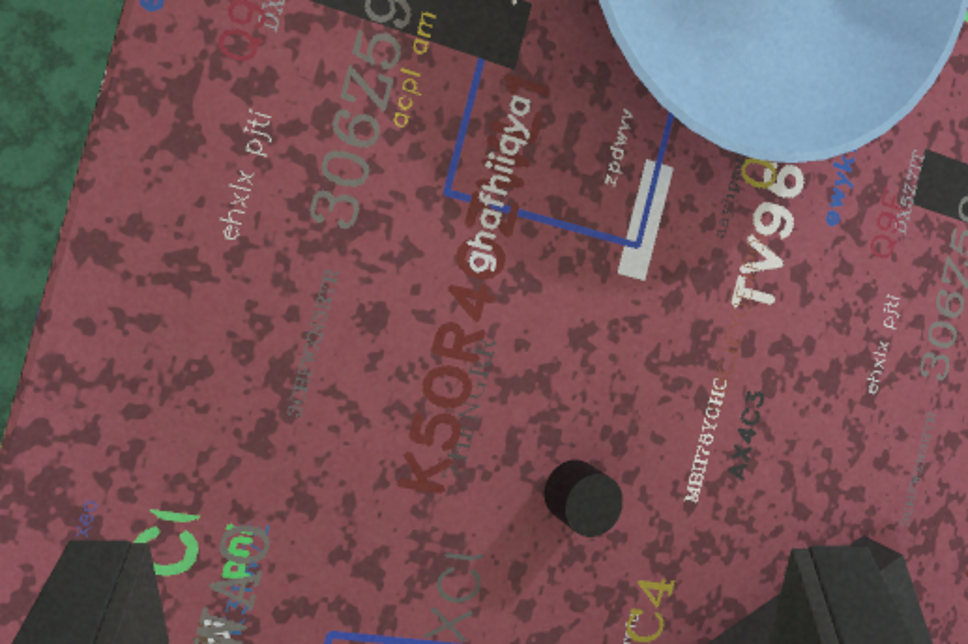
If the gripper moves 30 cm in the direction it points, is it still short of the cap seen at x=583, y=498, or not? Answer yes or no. no
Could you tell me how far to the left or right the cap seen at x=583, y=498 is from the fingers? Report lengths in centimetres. right by 2.9
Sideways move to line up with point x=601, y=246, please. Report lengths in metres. right by 0.037
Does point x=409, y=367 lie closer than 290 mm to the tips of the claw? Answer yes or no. yes
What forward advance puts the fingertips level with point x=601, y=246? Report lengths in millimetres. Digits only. 198
